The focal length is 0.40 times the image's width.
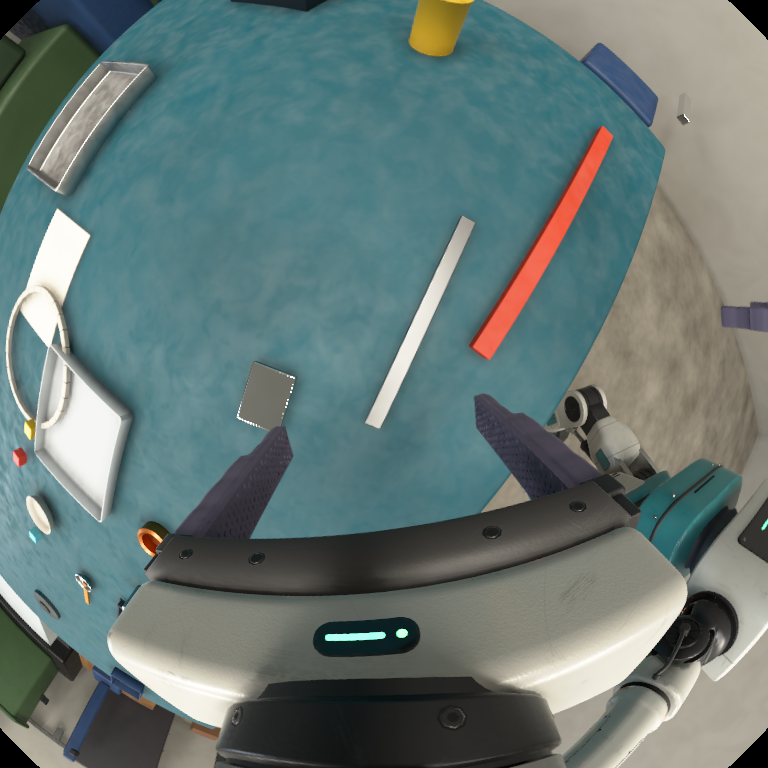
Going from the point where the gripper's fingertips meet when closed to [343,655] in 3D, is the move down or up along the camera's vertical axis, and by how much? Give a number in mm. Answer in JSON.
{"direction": "down", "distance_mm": 16}

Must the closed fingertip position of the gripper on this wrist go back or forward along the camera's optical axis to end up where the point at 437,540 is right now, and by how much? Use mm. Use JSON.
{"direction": "back", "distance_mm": 140}

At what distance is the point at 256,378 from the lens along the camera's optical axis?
0.366 meters

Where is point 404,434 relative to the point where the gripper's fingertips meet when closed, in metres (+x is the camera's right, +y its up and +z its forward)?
(0.029, -0.037, 0.199)

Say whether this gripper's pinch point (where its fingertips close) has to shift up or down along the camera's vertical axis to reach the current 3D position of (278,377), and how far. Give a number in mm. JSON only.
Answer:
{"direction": "up", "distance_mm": 37}

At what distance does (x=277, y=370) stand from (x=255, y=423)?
7.6cm

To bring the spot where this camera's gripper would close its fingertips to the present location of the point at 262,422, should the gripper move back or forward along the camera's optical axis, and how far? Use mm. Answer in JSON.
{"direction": "forward", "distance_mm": 170}

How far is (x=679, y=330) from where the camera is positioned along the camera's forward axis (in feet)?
4.294

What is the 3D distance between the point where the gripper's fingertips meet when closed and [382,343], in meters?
0.193

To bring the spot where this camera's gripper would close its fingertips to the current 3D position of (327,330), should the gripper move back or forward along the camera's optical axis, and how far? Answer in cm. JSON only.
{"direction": "forward", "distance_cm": 16.7}

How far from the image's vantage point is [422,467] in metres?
0.416

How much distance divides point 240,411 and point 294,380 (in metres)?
0.085

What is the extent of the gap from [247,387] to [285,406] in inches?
2.17

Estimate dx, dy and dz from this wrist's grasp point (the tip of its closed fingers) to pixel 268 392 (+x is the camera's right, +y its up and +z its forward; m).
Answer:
(-0.142, 0.019, 0.164)

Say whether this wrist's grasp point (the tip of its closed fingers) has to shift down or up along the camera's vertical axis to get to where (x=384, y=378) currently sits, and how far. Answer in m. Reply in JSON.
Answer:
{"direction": "up", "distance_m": 0.036}

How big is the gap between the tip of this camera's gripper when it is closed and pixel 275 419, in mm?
219

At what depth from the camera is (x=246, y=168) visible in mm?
323

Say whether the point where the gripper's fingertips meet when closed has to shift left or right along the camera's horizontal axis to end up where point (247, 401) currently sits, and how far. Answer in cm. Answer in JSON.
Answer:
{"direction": "left", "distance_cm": 17.2}

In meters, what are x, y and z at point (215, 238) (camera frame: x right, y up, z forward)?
(-0.223, 0.192, 0.338)

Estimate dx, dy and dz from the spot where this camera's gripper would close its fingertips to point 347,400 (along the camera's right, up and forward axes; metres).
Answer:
(-0.044, 0.009, 0.185)
